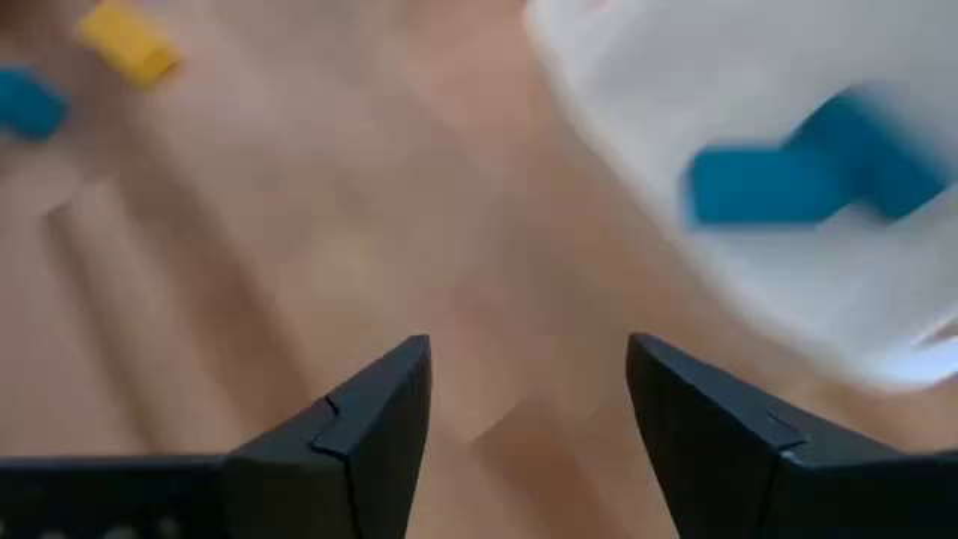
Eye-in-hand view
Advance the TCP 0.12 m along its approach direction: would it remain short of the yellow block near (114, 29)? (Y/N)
Y.
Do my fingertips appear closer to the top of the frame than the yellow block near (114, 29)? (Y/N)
N.
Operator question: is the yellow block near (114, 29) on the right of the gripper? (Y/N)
N.
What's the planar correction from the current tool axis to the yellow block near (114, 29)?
Left 0.248 m, then up 0.092 m.
